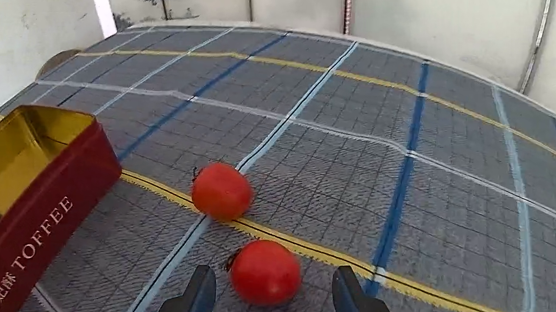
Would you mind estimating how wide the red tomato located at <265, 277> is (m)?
Approximately 0.032m.
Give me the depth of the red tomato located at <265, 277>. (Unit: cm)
Approximately 12.5cm.
